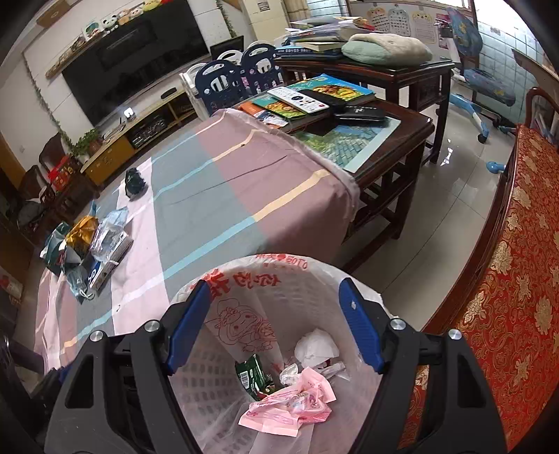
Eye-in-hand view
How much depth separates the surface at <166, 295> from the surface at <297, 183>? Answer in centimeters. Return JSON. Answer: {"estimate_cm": 5.4}
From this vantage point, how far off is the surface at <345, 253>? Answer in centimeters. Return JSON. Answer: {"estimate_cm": 71.4}
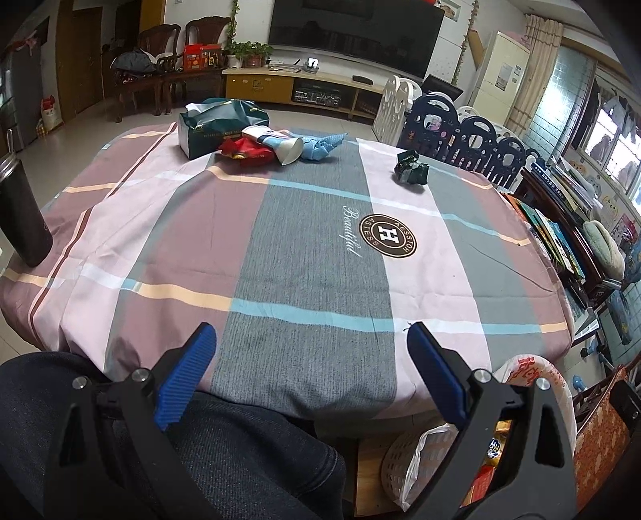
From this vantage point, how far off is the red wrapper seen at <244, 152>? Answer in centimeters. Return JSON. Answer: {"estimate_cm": 34.6}
